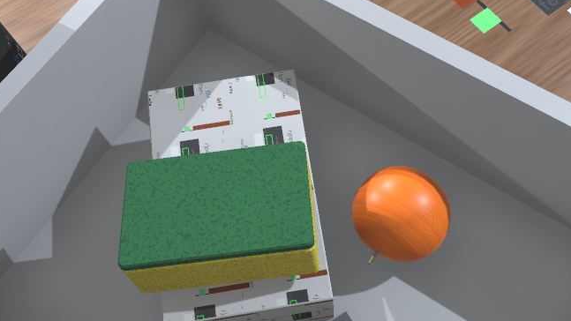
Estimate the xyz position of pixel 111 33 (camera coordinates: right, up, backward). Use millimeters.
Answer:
(-115, 84, -422)

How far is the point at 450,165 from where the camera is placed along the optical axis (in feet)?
1.515

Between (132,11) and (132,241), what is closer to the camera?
(132,241)

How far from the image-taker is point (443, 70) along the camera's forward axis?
37.1 cm

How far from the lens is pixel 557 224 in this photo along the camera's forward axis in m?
0.437

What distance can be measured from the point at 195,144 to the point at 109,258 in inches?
4.56

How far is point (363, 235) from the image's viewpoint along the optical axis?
15.88 inches

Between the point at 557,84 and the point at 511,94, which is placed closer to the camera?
the point at 511,94

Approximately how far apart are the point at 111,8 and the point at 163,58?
0.281 feet

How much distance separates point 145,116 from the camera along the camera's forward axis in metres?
0.498

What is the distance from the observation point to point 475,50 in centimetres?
50.4

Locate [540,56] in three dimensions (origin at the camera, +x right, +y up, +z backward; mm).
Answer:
(208, 85, -497)

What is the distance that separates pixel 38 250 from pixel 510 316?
0.340m

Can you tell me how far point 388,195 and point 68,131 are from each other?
0.223 metres

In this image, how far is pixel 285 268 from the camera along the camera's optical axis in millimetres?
345

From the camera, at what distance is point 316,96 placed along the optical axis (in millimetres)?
494

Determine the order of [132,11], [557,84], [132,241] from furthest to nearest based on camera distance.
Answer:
[557,84] → [132,11] → [132,241]
